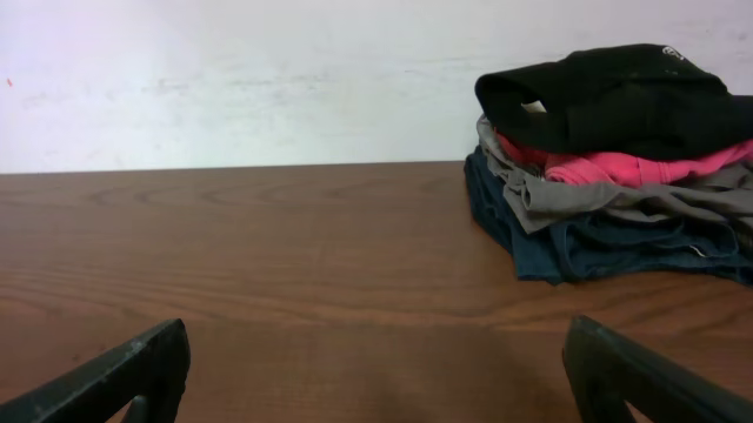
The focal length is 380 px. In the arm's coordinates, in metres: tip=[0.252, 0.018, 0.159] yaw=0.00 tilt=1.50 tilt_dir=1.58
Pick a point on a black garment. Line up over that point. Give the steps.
Black garment: at (633, 103)
Where the gripper would land: below the picture
Error right in the picture ≈ 0.224 m
Error up in the picture ≈ 0.268 m
Picture right, in the arm's axes = (cos(yaw), sin(yaw)) = (cos(0.00), sin(0.00)) = (1.000, 0.000)
Picture up, in the arm's axes = (-sin(yaw), cos(yaw)) = (0.000, 1.000)
Move = error right * picture right + error up * picture up = 0.224 * (1.000, 0.000) + 0.268 * (0.000, 1.000) = (0.224, 0.268) m
New position = tip + move = (0.252, 0.018) + (0.224, 0.268) = (0.476, 0.286) m
Distance to move = sqrt(0.224^2 + 0.268^2) = 0.349 m
Already lined up (within 0.02 m)? 0.349 >= 0.02, so no
